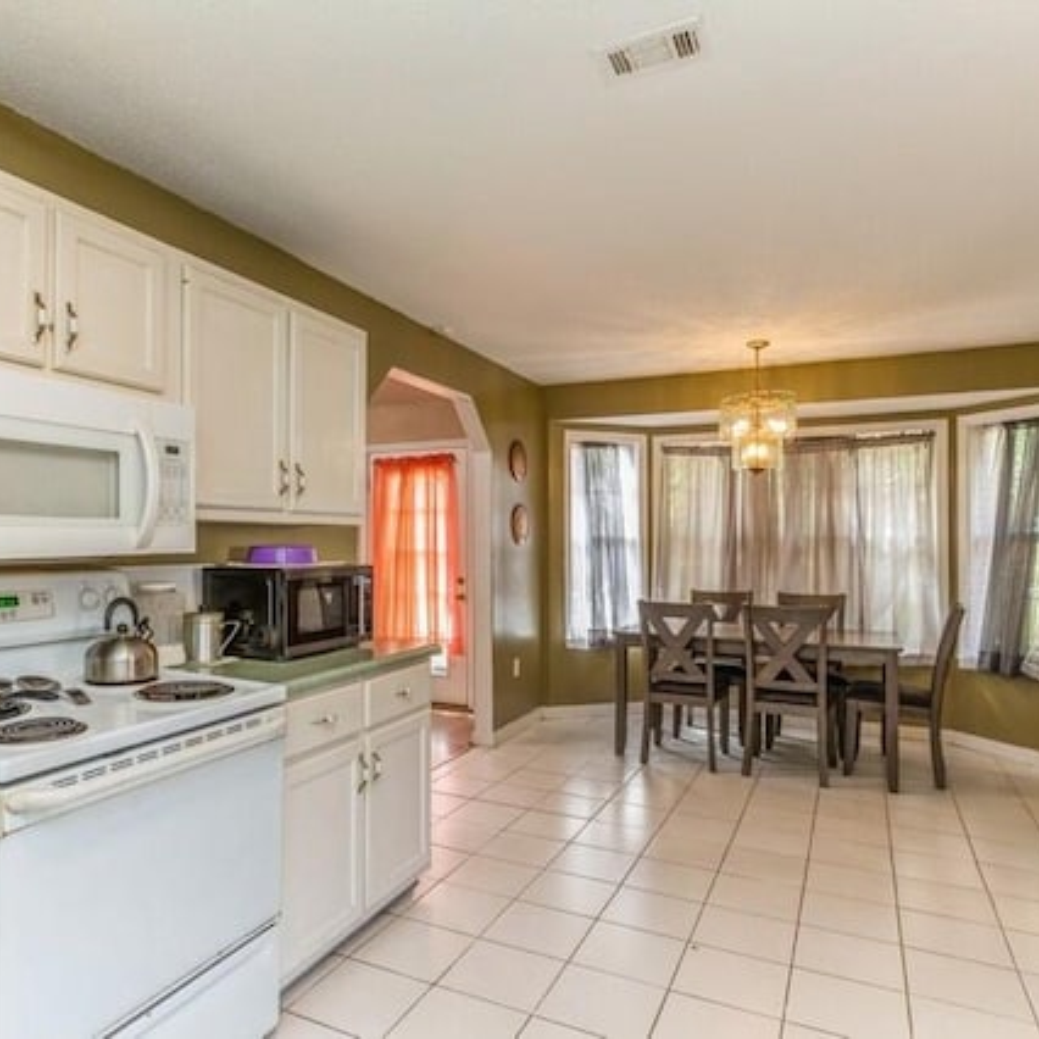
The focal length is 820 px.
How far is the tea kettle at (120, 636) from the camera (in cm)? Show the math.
Edges: (121, 595), (121, 686)
Actual span: about 24.0 cm
Span in pixels = 686 - 595 = 91 px
Depth = focal length * actual span / span in pixels = 820 * 24.0 / 91 = 216.3 cm
